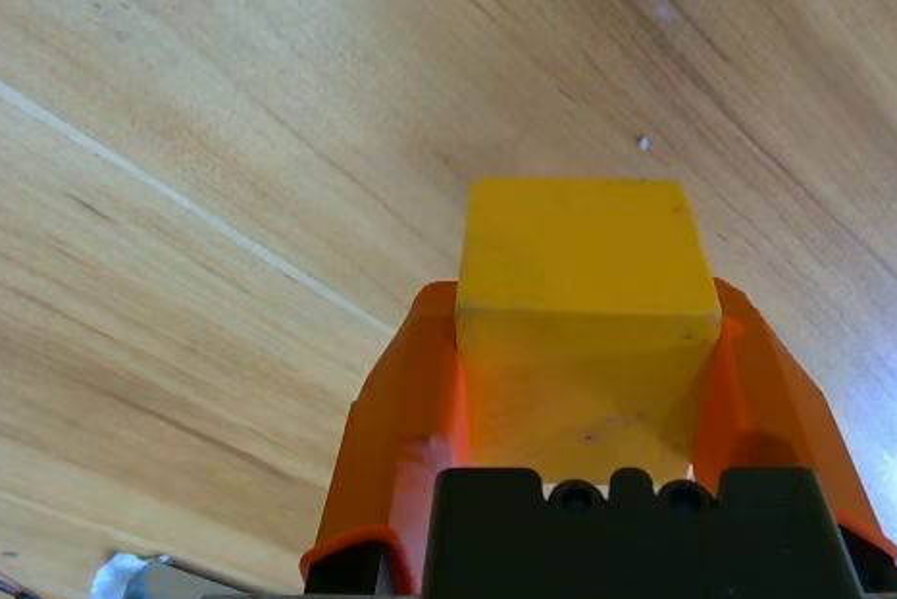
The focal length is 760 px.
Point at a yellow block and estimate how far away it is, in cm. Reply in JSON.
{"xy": [589, 305], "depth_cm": 12.0}
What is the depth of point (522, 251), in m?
0.129
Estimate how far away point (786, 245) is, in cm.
19.6
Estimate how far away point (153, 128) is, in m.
0.153
